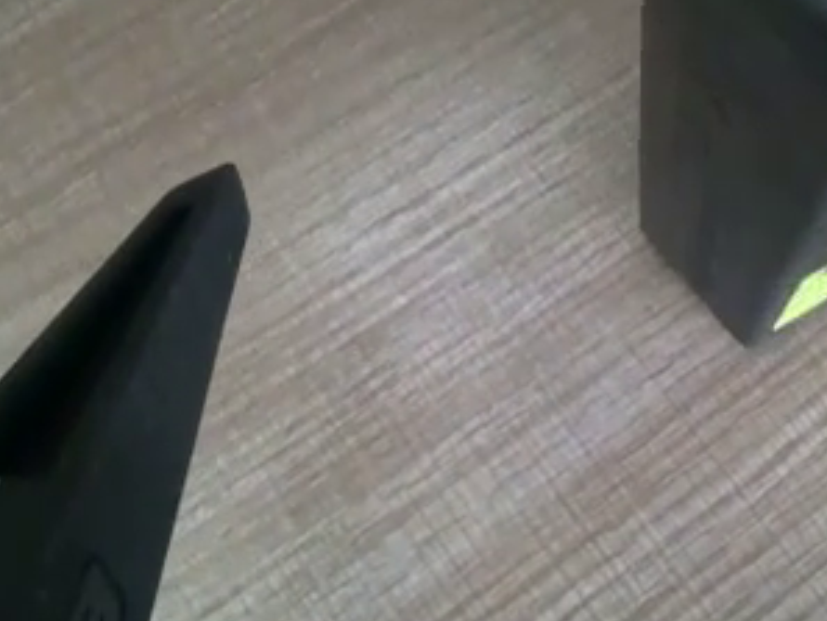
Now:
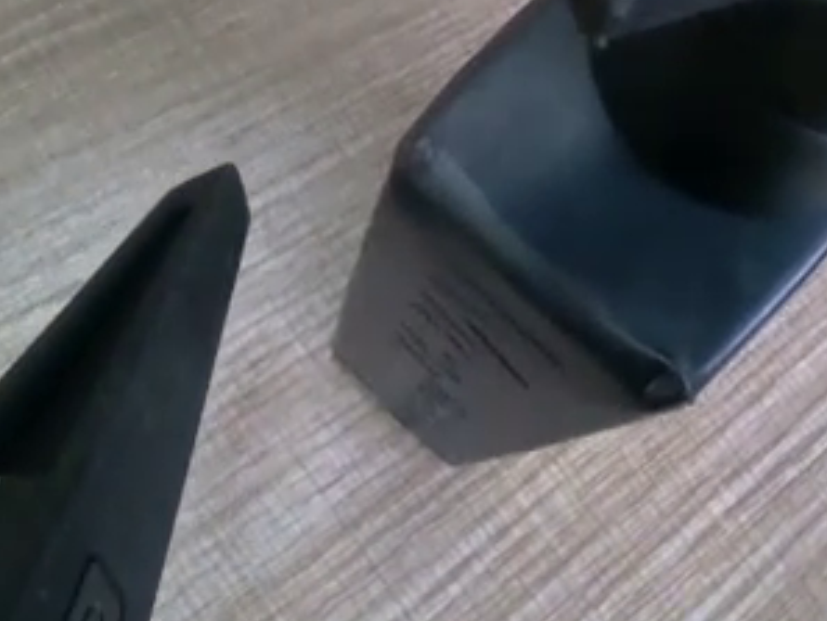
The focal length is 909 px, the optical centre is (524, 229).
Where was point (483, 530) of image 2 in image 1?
[807, 416]
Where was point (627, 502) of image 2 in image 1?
out of view
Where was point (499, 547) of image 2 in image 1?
[824, 432]
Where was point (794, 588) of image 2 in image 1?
out of view
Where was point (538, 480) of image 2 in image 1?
out of view
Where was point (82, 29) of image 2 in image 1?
out of view
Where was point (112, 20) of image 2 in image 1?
out of view
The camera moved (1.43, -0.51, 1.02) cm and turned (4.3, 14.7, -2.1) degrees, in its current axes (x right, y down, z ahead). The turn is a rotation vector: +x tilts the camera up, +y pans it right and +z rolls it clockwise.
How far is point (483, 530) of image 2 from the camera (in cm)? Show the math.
In image 1: (807, 416)
Lens distortion: small
Without the rotation = (807, 416) rotated by (-4.3, -14.7, 2.1) degrees = (560, 485)
Parallax in x = 560 - 483 = 77 px
Pixels from centre = 560 - 524 = 36 px
Depth = (focal length * move right - pixels from centre * move ahead) / parallax = (909 * 1.43 - 36 * 1.02) / 77 = (1299.87 - 36.72) / 77 = 1263.15 / 77 = 16.4 cm
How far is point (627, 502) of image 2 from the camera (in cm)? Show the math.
In image 1: out of view, so can't triangulate
Depth by eye: about 16.7 cm
